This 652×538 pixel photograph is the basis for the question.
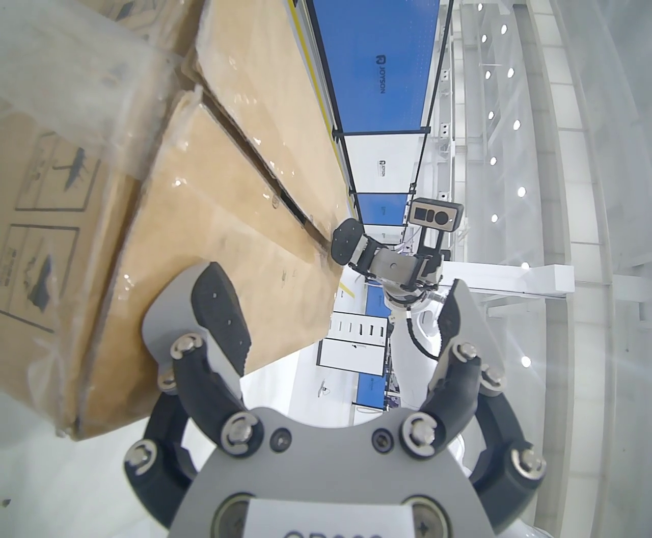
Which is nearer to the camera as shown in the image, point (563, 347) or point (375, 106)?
point (375, 106)

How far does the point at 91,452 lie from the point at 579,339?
705.7 centimetres

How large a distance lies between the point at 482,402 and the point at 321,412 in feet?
13.75

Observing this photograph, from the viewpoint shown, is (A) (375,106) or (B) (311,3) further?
(A) (375,106)

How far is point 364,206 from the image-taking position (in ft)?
15.57

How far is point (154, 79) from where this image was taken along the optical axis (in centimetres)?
7.2

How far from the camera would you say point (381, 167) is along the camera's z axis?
3.56 meters

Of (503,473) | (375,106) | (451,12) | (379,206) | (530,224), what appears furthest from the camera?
(530,224)

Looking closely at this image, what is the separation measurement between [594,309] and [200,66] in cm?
722.2

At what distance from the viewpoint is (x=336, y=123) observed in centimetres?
288.5

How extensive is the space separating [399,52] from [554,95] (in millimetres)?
5704

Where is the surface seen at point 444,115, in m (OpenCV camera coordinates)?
(2.891, -3.981, 6.116)

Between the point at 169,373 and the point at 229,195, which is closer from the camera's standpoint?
the point at 169,373

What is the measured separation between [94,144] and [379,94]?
9.784ft

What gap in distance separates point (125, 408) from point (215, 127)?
113mm

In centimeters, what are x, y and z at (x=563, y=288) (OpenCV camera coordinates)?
(487.4, 40.7, 486.7)

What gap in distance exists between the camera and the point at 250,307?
0.15 m

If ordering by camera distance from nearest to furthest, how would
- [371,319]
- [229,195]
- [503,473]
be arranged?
[503,473] → [229,195] → [371,319]

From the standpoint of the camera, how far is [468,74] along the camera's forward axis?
6432mm

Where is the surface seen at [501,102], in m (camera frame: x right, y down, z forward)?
(4.376, -4.326, 5.938)

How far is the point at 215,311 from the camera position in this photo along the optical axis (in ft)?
0.31

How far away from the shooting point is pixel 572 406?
176.27 inches

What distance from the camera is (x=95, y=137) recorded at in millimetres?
66
